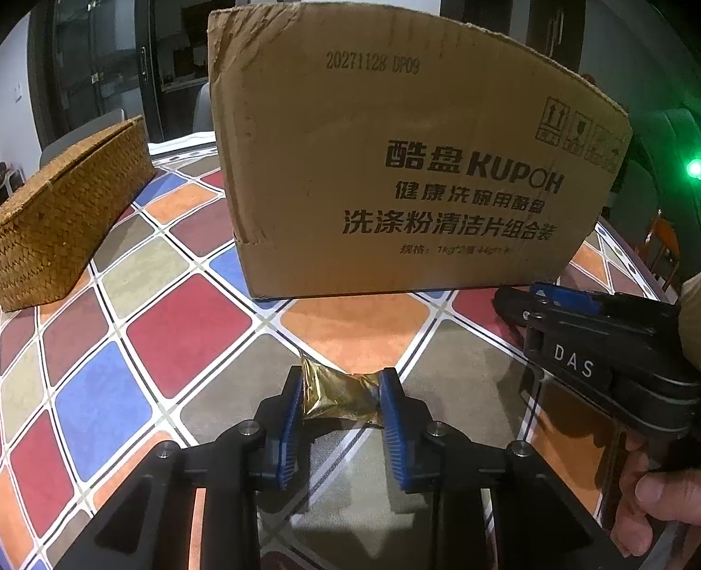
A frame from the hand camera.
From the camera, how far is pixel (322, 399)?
0.112 m
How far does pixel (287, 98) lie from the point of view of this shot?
0.082 m
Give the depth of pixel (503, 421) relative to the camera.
0.117 m
